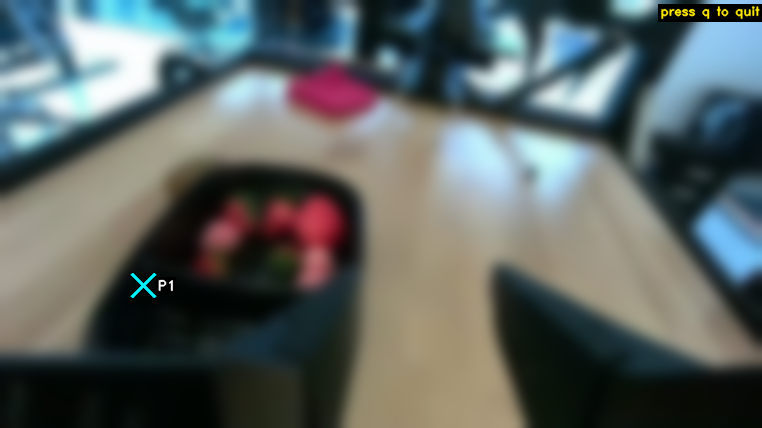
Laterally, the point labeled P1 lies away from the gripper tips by 17.8 cm to the left.
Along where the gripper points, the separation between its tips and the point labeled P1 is 13.6 cm.
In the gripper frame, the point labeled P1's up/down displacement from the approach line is 7.9 cm down.
